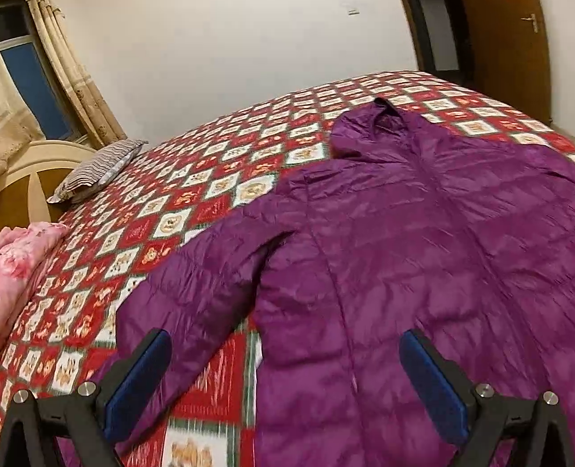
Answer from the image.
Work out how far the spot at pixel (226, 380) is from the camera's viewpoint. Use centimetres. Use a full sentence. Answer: The camera sees the spot at pixel (226, 380) at a depth of 23 cm.
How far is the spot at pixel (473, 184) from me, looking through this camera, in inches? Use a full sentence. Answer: The spot at pixel (473, 184) has a depth from the camera of 12 in.
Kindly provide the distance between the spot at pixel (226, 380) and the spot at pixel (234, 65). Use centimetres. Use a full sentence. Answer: Between the spot at pixel (226, 380) and the spot at pixel (234, 65), the distance is 219 cm.
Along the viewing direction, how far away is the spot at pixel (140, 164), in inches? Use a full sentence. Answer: Along the camera's viewing axis, the spot at pixel (140, 164) is 46 in out.
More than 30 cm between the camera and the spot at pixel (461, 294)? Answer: No
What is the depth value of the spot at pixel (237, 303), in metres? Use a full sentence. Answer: From the lens, the spot at pixel (237, 303) is about 0.28 m away.
